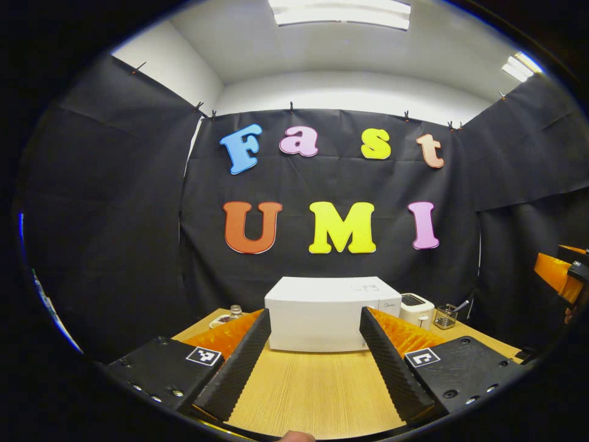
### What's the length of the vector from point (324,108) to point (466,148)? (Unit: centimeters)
about 104.4 centimeters

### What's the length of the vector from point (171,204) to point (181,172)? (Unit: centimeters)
about 22.1 centimeters

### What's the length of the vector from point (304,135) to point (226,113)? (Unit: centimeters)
about 72.8 centimeters

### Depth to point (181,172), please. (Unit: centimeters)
about 95.5 centimeters

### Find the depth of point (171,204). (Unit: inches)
about 35.2 inches

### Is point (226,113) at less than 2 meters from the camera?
yes

